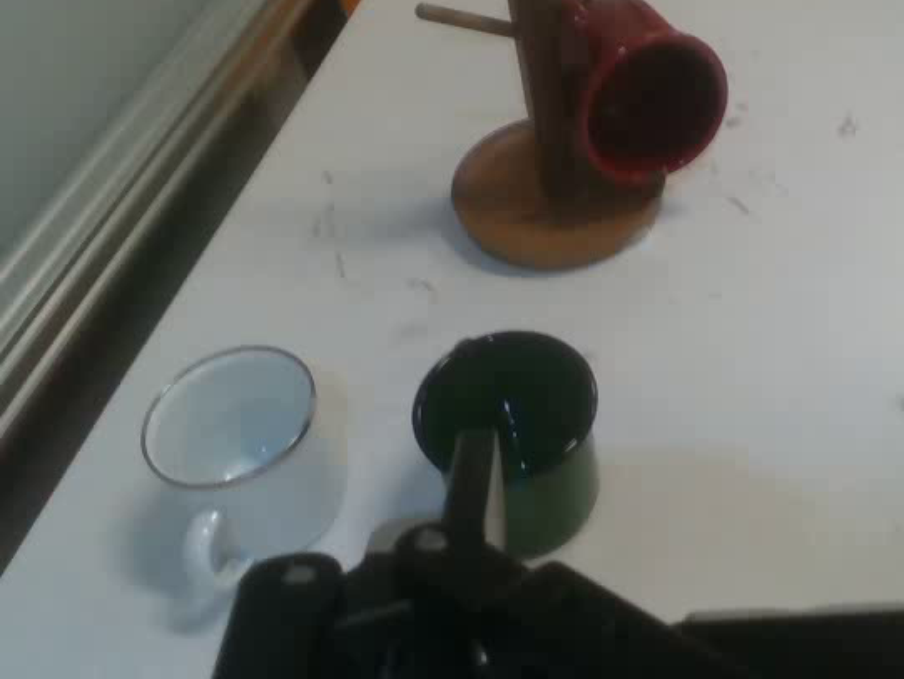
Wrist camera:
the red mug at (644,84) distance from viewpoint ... 0.692 meters
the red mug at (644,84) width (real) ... 0.099 meters
